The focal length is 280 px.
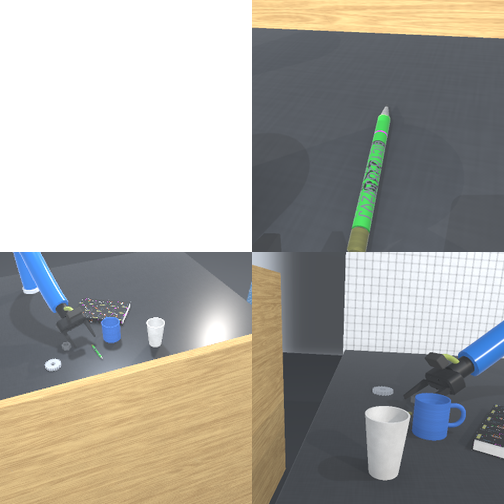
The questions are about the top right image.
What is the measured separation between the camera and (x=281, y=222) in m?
0.14

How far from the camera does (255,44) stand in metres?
0.31

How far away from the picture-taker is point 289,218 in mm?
139

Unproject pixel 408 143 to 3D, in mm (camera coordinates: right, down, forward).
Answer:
(18, 11, 170)

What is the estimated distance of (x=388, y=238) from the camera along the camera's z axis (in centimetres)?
12.6

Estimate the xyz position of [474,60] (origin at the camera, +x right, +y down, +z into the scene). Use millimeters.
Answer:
(81, -55, 237)

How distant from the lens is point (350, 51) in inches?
10.69

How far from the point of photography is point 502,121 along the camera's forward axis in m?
0.18

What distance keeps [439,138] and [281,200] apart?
0.10m

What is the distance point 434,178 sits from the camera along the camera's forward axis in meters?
0.15

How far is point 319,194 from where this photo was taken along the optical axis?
14.8cm

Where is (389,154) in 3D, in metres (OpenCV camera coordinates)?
(0.007, 0.017, 0.165)

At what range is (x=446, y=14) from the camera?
59.0 cm
